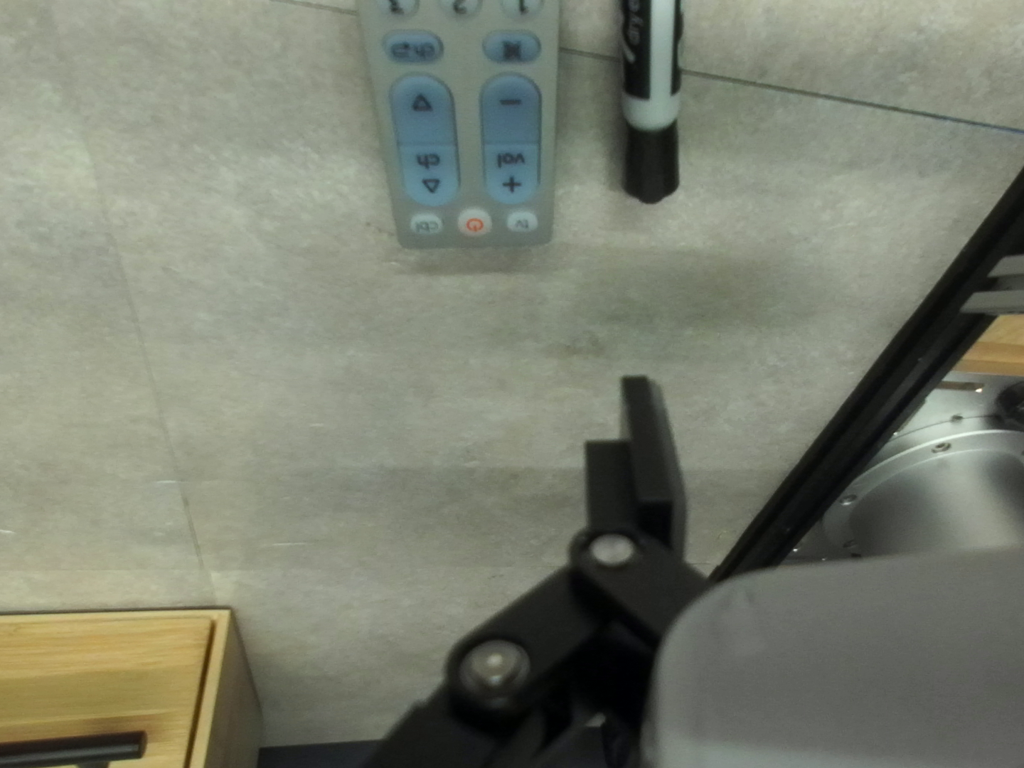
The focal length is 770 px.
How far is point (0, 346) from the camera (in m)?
0.269
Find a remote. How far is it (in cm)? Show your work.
Position in the image: (461, 52)
Endpoints: (378, 124), (555, 124)
Size in the image = 555 - 378 = 177 px
Physical size ~ 4.6 cm
Depth = focal length * physical size / size in the image = 770 * 4.6 / 177 = 20.0 cm
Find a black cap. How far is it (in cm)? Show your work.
Position in the image: (651, 145)
Endpoints: (649, 131), (651, 202)
Size in the image = sqrt((651 - 649)**2 + (202 - 131)**2) = 71 px
Physical size ~ 2.2 cm
Depth = focal length * physical size / size in the image = 770 * 2.2 / 71 = 23.9 cm
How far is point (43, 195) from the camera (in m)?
0.226
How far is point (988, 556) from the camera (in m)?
0.082
